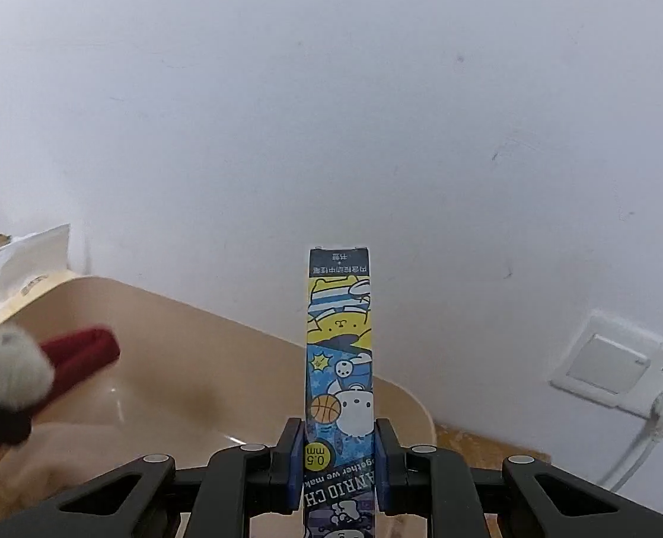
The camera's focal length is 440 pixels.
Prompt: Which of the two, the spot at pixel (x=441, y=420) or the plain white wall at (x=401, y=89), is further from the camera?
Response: It would be the spot at pixel (x=441, y=420).

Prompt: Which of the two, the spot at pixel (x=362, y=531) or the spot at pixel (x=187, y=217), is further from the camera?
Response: It would be the spot at pixel (x=187, y=217).

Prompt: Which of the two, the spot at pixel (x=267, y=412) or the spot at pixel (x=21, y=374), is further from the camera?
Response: It would be the spot at pixel (x=267, y=412).

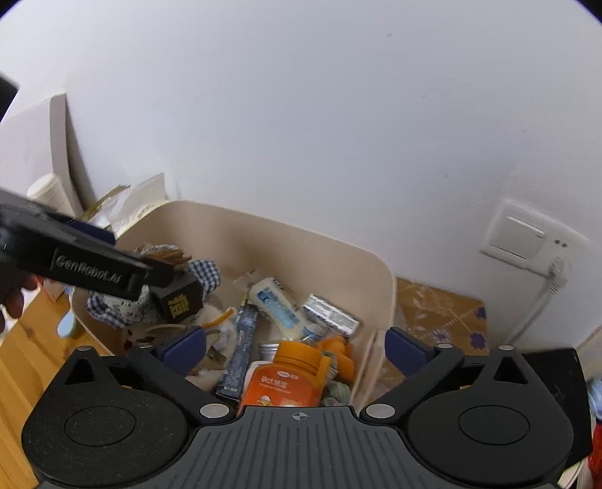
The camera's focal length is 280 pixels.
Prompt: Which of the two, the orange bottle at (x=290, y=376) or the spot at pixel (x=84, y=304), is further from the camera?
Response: It would be the spot at pixel (x=84, y=304).

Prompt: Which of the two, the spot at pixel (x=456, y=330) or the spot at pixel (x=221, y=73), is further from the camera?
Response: It would be the spot at pixel (x=456, y=330).

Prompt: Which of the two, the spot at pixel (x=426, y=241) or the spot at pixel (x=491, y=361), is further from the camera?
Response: It would be the spot at pixel (x=426, y=241).

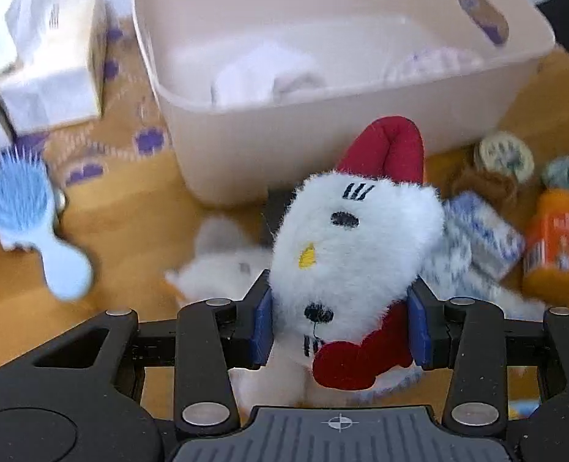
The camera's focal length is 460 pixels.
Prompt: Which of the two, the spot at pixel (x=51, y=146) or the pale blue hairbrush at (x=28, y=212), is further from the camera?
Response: It would be the spot at pixel (x=51, y=146).

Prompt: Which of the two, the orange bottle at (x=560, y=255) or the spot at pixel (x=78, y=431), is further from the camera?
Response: It would be the orange bottle at (x=560, y=255).

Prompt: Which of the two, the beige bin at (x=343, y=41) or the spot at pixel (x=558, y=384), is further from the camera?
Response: It would be the beige bin at (x=343, y=41).

